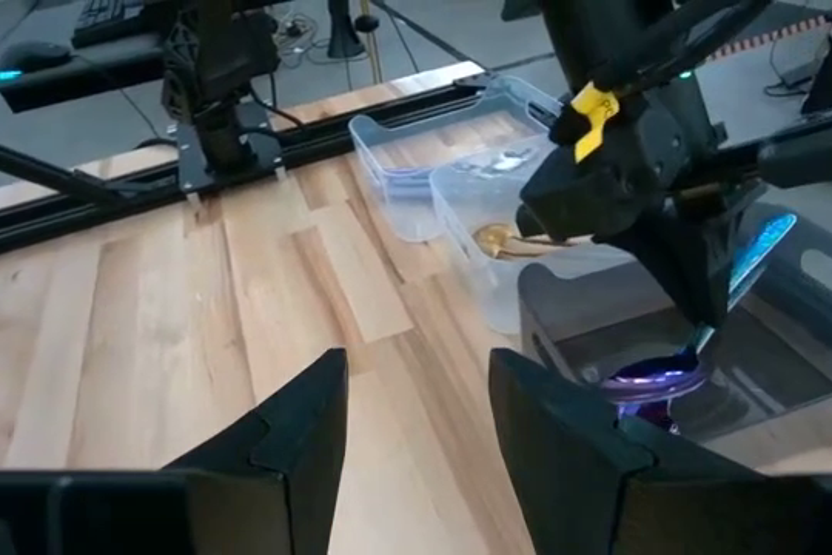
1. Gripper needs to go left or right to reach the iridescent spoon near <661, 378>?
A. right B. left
A.
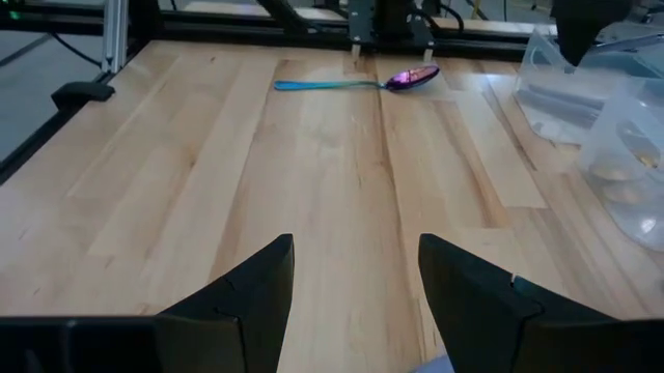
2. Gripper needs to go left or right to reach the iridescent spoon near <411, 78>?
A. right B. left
A.
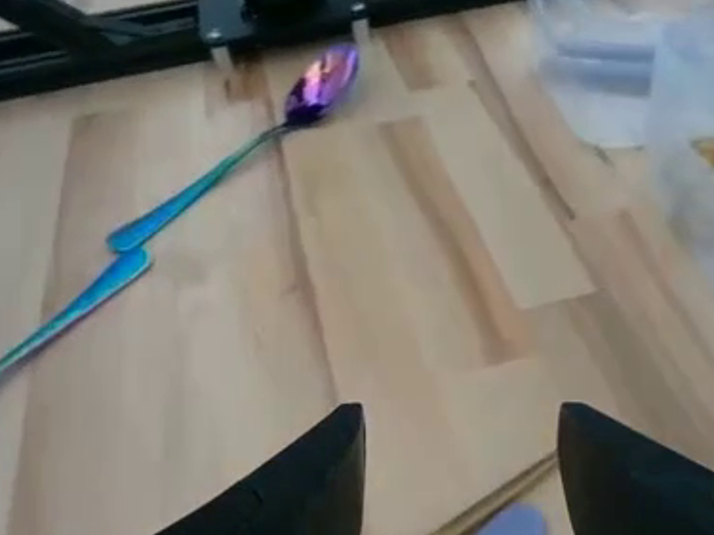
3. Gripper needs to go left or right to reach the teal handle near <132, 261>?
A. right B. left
B.
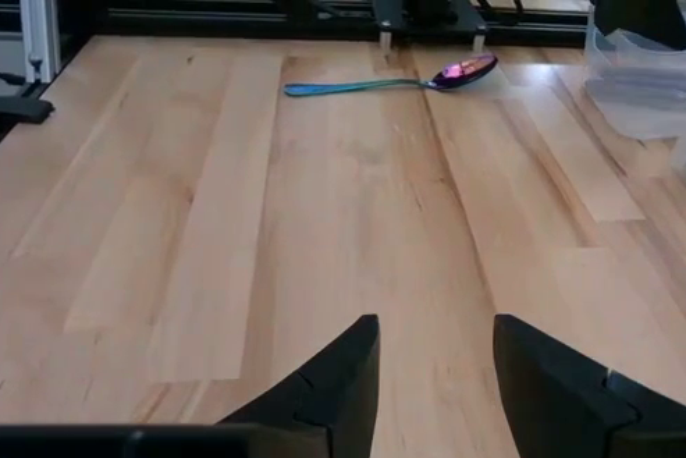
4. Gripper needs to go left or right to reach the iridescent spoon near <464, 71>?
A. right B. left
A.
